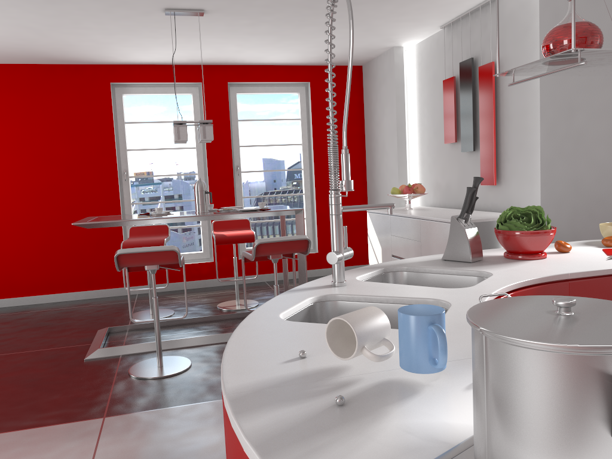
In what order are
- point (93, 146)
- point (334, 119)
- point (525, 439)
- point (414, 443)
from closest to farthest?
point (525, 439), point (414, 443), point (334, 119), point (93, 146)

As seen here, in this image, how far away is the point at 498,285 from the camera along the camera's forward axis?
63.8 inches

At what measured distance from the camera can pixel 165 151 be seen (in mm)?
6218

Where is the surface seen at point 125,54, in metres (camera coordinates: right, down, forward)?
(-1.87, -1.81, 5.48)

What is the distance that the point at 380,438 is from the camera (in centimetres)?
71

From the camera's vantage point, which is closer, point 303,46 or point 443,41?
point 443,41

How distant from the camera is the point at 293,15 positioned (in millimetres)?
4443

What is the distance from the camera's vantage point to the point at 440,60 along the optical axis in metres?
5.18

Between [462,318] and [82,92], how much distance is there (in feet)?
18.5

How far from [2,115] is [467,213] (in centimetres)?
539

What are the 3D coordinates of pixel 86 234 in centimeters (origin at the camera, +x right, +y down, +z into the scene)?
(-247, 6, 595)

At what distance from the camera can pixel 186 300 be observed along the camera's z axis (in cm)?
376

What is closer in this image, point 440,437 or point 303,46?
point 440,437

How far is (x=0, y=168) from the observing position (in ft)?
18.6

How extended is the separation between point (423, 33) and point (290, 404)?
5.07 meters

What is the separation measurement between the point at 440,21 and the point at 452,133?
102 cm

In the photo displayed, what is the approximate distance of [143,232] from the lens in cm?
519

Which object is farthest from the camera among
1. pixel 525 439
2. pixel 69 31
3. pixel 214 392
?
pixel 69 31

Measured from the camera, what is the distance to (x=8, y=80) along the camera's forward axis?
5.64 m

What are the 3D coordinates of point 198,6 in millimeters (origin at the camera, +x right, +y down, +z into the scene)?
(-833, -1728, 4114)

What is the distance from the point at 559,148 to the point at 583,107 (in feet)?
1.02

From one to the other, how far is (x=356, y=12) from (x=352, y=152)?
7.84 feet

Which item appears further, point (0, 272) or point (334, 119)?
point (0, 272)
